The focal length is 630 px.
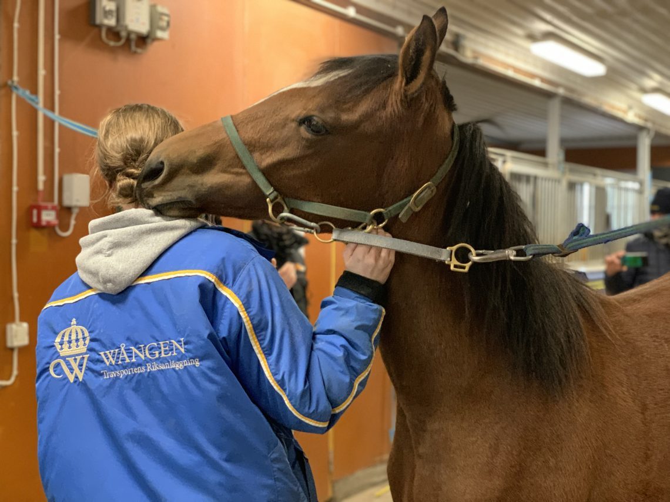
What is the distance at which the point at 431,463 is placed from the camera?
1.20 metres

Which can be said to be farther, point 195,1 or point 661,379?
point 195,1

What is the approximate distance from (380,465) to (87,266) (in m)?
3.27

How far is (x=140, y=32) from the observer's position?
2588mm

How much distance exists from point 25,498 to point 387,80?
6.99 feet

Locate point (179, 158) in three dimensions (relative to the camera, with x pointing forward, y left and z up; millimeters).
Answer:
(1088, 270, 161)

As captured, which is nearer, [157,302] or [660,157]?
[157,302]

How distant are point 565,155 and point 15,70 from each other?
1180 cm

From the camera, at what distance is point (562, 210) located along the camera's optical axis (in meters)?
5.14

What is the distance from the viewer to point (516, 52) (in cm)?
516

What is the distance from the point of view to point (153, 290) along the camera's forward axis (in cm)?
101

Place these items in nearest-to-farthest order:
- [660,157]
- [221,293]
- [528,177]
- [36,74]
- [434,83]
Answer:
1. [221,293]
2. [434,83]
3. [36,74]
4. [528,177]
5. [660,157]

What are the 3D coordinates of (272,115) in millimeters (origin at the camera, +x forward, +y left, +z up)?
(1150, 115, 249)

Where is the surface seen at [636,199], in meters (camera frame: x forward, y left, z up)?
(6.75, -3.25, 0.56)

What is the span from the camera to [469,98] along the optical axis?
714cm

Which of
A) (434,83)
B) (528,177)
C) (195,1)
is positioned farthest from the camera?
(528,177)

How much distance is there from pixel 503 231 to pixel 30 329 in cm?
190

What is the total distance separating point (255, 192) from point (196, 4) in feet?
6.79

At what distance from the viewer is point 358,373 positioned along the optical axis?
1044 millimetres

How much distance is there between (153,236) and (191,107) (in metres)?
1.98

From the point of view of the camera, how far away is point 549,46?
193 inches

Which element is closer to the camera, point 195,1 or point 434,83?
point 434,83

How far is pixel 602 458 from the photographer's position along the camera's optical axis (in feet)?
3.92
